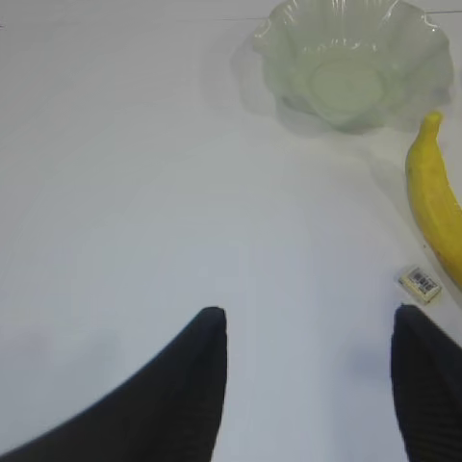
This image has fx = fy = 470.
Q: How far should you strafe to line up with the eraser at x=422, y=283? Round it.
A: Right 10cm.
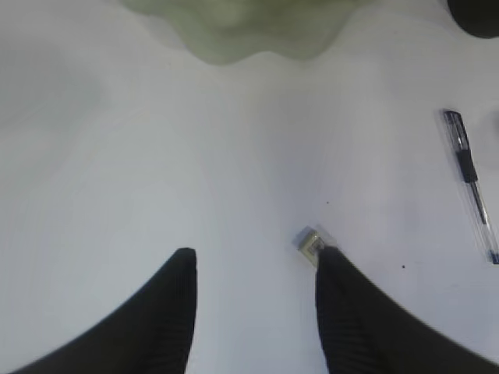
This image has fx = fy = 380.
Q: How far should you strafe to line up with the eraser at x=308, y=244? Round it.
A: Right 5cm.
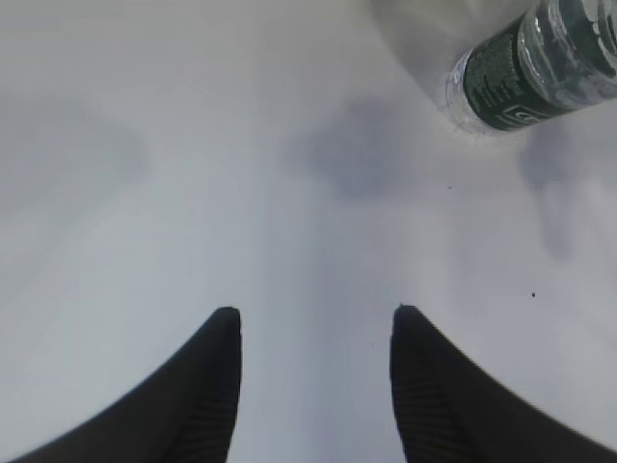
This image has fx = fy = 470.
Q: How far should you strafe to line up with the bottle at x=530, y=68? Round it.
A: Right 11cm.
